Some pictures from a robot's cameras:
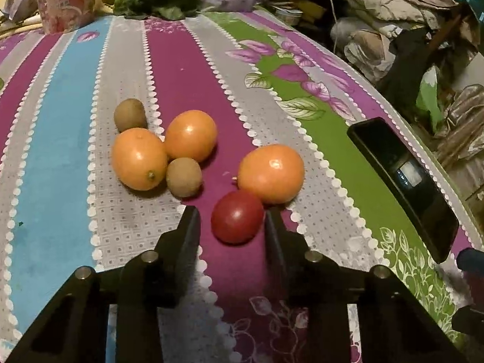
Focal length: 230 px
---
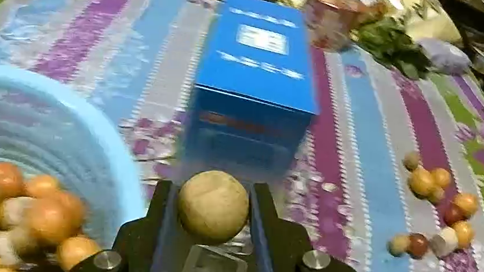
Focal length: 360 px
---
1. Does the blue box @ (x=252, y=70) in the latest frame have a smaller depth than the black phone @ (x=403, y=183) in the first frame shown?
nope
